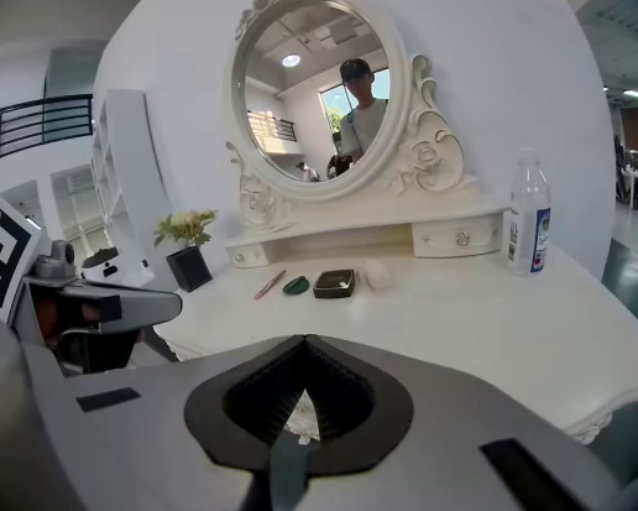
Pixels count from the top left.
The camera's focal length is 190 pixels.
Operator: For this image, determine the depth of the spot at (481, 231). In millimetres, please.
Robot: 271
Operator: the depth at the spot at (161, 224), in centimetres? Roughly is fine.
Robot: 53
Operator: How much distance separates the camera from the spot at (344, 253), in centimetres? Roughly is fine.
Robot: 48
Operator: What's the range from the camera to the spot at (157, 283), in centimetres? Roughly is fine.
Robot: 83
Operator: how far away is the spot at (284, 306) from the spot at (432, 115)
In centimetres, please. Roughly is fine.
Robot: 49
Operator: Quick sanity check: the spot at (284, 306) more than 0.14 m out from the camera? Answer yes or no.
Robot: Yes
